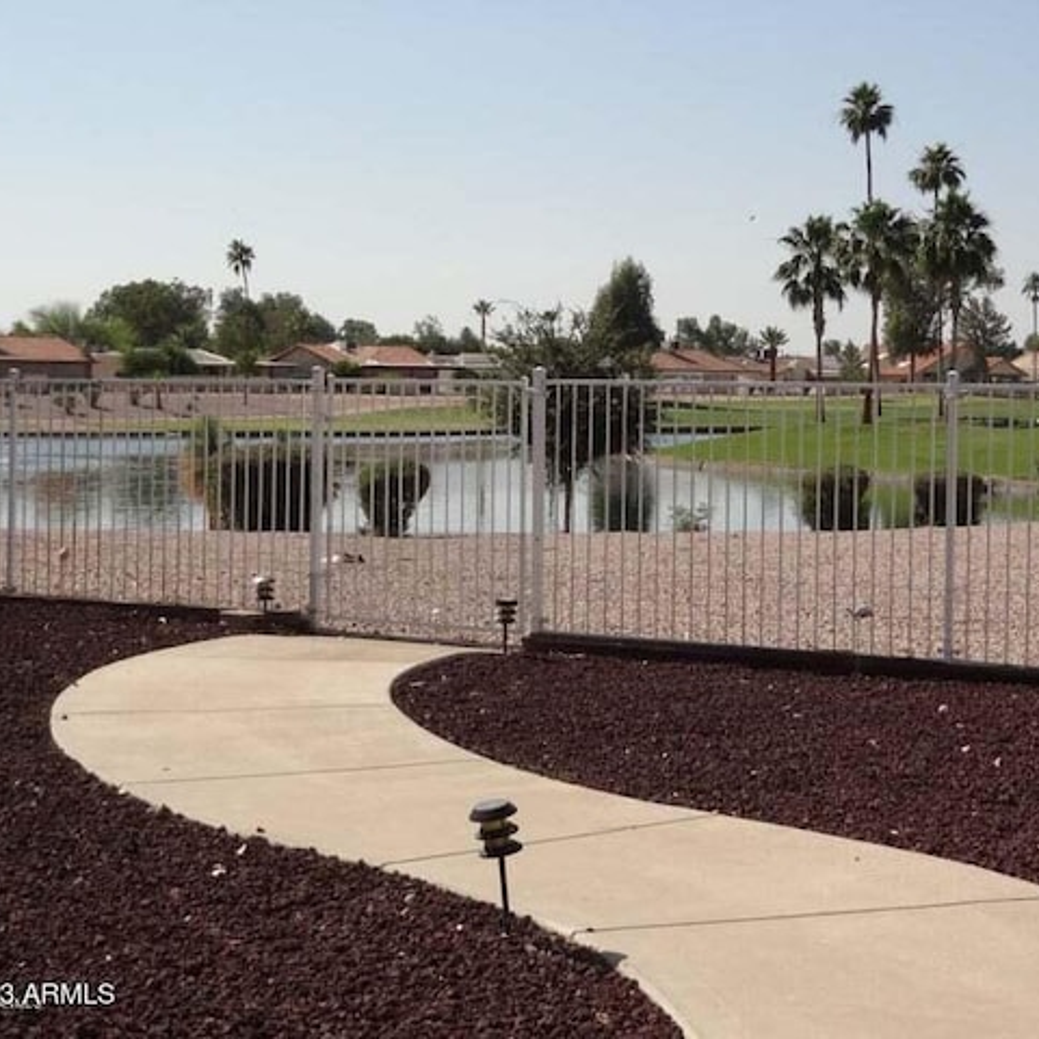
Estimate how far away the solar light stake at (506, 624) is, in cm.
1039.1
